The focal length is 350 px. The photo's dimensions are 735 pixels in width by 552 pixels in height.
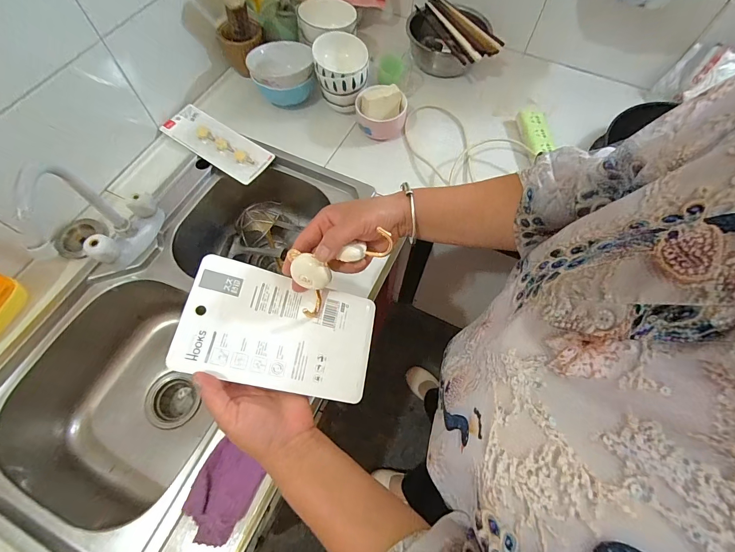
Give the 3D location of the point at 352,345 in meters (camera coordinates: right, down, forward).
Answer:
(-0.017, 0.078, 0.401)

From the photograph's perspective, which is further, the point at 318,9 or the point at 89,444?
the point at 318,9

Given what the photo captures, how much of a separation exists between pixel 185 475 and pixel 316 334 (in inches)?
13.22

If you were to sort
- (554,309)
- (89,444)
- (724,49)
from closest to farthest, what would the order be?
(554,309), (89,444), (724,49)

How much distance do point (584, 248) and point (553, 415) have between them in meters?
0.122

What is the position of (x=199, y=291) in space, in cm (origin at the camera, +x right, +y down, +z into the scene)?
(-17.0, 1.6, 35.6)

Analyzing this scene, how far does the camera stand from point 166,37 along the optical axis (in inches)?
29.02

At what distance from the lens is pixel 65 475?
1.982 feet

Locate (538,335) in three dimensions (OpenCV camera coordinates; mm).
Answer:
(119, 41, 244)

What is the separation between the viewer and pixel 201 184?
2.453ft

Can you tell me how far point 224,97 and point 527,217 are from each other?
0.777 metres

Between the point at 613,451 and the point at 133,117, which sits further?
the point at 133,117

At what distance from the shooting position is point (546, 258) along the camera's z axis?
0.944 ft

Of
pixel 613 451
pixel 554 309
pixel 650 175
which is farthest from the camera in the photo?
pixel 650 175

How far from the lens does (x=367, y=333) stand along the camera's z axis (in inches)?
16.16

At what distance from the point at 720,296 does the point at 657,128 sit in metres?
0.173

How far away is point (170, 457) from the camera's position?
26.77 inches

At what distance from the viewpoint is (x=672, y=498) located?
145 mm

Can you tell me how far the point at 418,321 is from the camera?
4.211 ft

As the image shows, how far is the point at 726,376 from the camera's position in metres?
0.152

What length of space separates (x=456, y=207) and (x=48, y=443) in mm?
753

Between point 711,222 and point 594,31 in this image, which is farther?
point 594,31

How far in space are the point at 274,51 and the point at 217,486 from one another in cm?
85.0
